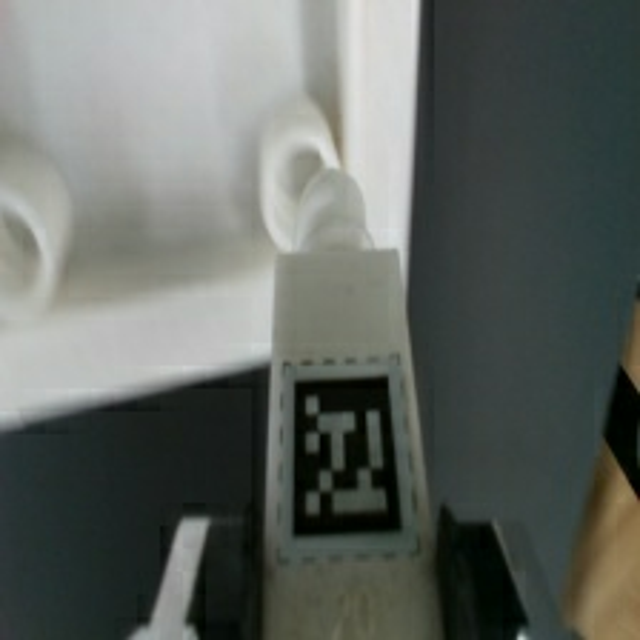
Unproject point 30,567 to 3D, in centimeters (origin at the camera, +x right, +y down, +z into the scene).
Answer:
(-16.7, 8.1, 25.6)

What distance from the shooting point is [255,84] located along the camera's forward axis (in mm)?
192

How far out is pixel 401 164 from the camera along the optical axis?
0.611 feet

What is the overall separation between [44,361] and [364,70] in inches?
5.78

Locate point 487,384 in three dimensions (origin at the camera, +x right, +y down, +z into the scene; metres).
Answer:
(0.096, 0.023, 0.268)

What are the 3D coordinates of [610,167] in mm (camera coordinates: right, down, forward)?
(149, -43, 236)

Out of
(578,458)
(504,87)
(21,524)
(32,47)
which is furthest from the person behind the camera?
(578,458)

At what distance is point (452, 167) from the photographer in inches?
8.71

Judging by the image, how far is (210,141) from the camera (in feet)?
0.64

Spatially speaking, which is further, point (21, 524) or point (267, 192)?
point (21, 524)

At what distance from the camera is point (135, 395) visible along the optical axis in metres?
0.23

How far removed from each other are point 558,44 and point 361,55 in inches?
4.15

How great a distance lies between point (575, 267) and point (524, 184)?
0.160ft

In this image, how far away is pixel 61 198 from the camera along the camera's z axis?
18.8 centimetres

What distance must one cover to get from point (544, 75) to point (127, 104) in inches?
7.41

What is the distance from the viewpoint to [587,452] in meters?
0.30

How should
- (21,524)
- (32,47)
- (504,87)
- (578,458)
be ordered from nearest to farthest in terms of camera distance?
1. (32,47)
2. (504,87)
3. (21,524)
4. (578,458)

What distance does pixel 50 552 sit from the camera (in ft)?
0.84

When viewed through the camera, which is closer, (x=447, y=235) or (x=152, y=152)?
(x=152, y=152)

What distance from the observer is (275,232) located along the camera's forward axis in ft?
0.61

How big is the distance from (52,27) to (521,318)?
9.44 inches

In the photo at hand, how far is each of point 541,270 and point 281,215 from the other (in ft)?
0.49

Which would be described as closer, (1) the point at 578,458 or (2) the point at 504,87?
(2) the point at 504,87
